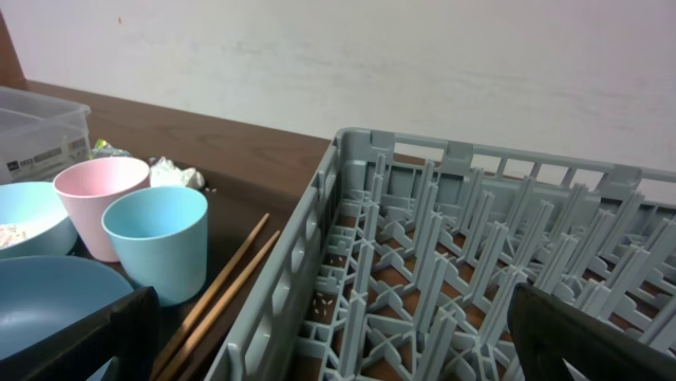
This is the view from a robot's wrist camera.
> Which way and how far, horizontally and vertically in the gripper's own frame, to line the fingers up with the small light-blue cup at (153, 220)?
left: 16.3 centimetres, down: 8.1 centimetres
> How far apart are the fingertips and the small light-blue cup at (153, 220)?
26.5 centimetres
